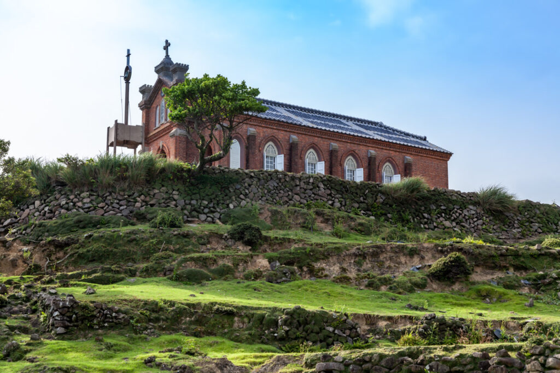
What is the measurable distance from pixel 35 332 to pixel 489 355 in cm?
1003

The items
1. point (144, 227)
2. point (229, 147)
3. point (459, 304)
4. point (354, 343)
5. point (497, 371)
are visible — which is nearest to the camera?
point (497, 371)

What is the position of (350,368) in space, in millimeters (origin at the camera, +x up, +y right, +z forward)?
(-3656, 1413, 11656)

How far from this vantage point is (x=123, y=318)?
46.2 ft

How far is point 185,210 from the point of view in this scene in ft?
84.0

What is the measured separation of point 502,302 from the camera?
18.6 metres

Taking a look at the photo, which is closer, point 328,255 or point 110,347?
point 110,347

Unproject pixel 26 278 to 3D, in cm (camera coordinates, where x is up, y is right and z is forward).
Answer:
(-291, -805, 1842)

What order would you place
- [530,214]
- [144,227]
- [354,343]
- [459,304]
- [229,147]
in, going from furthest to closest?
1. [530,214]
2. [229,147]
3. [144,227]
4. [459,304]
5. [354,343]

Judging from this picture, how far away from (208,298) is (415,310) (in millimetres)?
6030

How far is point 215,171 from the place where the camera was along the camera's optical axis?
28328 mm

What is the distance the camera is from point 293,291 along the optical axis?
60.8 ft

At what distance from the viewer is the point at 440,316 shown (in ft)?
48.6

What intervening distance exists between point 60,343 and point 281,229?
44.2 feet

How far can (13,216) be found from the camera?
2520 centimetres

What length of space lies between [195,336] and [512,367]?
23.9 feet

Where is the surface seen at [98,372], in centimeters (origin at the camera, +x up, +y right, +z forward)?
(-362, -353, 1127)

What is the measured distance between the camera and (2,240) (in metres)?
22.3

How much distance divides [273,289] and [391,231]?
32.8ft

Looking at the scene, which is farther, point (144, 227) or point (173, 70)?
point (173, 70)

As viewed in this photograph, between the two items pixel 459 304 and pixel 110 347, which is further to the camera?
pixel 459 304

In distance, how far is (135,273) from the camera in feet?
63.8

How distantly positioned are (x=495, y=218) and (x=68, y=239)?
22.8 meters
